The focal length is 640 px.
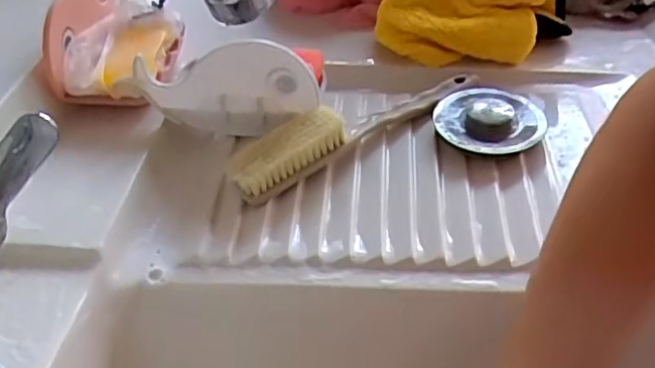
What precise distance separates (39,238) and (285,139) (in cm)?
18.2

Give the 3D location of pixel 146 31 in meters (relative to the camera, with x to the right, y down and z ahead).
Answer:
(-0.164, -0.138, 0.569)

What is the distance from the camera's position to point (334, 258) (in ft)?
1.394

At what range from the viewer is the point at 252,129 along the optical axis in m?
0.513

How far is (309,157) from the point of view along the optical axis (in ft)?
1.521

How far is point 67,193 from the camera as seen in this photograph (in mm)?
437

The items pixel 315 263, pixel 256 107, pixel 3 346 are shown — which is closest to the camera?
pixel 3 346

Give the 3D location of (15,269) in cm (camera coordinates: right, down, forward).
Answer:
(-20.4, 5.6, 41.5)

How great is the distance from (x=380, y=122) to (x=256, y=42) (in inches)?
4.55

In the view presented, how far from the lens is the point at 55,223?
43.0 centimetres

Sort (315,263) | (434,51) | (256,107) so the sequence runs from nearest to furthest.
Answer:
(315,263) < (256,107) < (434,51)

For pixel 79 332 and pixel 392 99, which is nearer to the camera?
pixel 79 332

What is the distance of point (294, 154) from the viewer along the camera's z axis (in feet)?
1.485

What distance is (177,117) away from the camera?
51.4 cm

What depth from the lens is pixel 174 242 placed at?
0.438 m

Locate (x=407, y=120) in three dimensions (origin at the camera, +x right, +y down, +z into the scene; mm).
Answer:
(64, -51, 513)

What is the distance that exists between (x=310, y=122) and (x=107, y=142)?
0.173 metres

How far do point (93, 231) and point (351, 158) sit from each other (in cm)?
19.8

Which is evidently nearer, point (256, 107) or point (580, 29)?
point (256, 107)

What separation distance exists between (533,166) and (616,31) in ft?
0.717

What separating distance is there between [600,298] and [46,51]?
0.423 m

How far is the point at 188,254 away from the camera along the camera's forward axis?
43.5 cm
